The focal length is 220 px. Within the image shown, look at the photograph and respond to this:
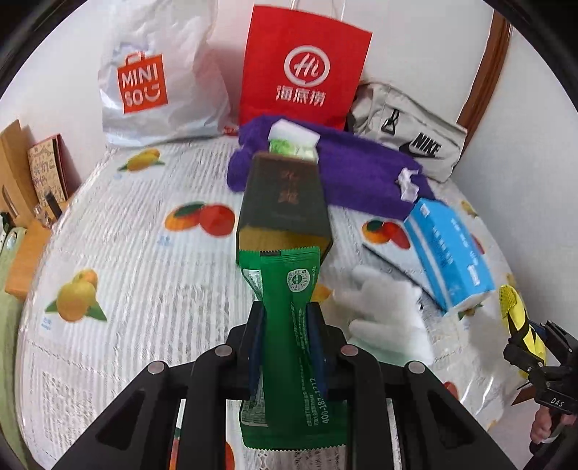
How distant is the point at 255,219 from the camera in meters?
0.175

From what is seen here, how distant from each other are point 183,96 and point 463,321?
520 mm

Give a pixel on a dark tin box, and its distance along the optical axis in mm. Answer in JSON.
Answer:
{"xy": [285, 203], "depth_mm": 192}

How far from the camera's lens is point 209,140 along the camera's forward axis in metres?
0.367

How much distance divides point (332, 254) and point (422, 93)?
2.031ft

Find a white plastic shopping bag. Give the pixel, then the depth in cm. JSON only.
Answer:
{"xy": [158, 79], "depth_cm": 22.6}

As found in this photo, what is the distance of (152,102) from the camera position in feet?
0.826

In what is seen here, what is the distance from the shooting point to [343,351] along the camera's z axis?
7.4cm

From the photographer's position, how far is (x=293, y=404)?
7.7 cm

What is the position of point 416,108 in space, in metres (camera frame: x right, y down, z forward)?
(0.291, -0.297, 0.391)

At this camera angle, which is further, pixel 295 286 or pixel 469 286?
pixel 469 286

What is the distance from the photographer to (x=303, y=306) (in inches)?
4.46

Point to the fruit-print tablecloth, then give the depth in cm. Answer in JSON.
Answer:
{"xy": [143, 275], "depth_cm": 18.2}

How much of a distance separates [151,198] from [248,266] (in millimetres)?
209

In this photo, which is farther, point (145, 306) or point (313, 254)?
point (145, 306)

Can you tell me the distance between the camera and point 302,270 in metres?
0.124

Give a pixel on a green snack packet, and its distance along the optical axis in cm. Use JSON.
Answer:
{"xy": [289, 326], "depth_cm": 10.7}

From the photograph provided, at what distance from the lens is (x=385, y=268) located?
0.829ft

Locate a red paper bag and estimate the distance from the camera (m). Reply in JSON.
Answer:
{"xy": [305, 68], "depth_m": 0.332}

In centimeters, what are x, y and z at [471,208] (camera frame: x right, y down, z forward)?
(51.0, -8.5, 46.8)

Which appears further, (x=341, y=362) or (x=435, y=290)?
(x=435, y=290)

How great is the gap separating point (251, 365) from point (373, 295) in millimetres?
147
